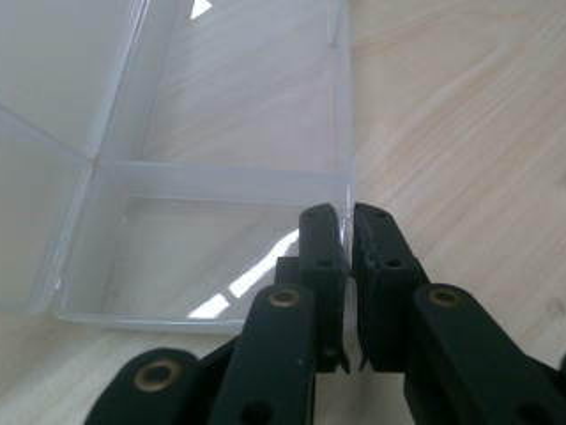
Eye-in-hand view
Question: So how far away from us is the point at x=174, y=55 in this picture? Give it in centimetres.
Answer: 15.3 centimetres

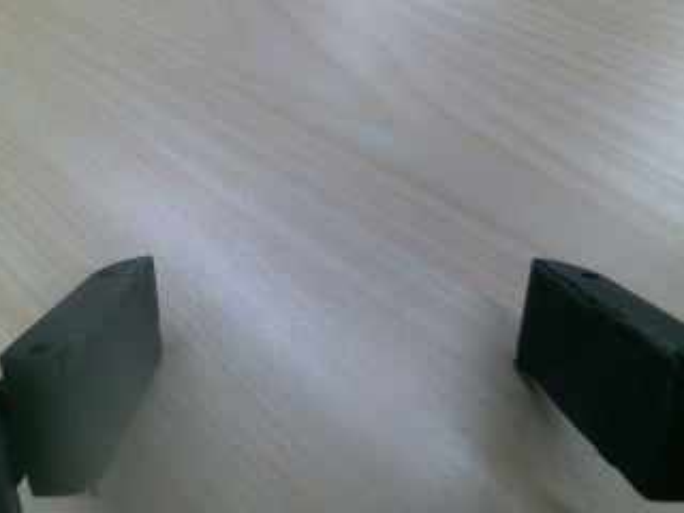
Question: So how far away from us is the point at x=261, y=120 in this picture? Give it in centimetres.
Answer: 13.5 centimetres

